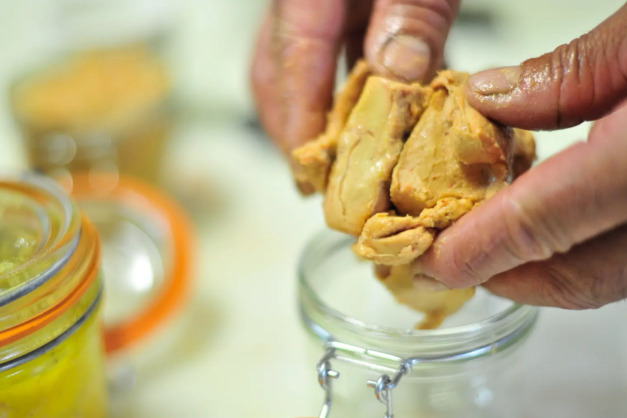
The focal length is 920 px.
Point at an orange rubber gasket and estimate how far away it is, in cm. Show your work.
Location: (178, 250)
Opposite edges: (127, 177), (161, 323)
Size in the image = √((161 − 127)² + (323 − 177)²) = 150 px
Physical size ≈ 7.5 cm
Depth = focal length × physical size / size in the image = 920 × 7.5 / 150 = 46.0 cm
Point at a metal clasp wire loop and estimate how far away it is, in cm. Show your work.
Location: (376, 385)
Opposite edges: (317, 364), (391, 390)
Size in the image = √((391 − 317)² + (390 − 364)²) = 78 px
Physical size ≈ 2.8 cm
Depth = focal length × physical size / size in the image = 920 × 2.8 / 78 = 33.0 cm
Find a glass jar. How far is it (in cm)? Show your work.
Location: (96, 112)
Opposite edges: (17, 121), (169, 104)
Size in the image = √((169 − 17)² + (121 − 104)²) = 153 px
Physical size ≈ 8.6 cm
Depth = focal length × physical size / size in the image = 920 × 8.6 / 153 = 51.7 cm
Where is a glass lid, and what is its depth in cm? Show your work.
Location: (136, 251)
Opposite edges: (117, 175), (154, 327)
Size in the image = √((154 − 117)² + (327 − 175)²) = 156 px
Physical size ≈ 8.1 cm
Depth = focal length × physical size / size in the image = 920 × 8.1 / 156 = 47.8 cm
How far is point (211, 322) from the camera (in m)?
0.445
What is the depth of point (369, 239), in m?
0.319
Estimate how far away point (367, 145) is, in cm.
33.0
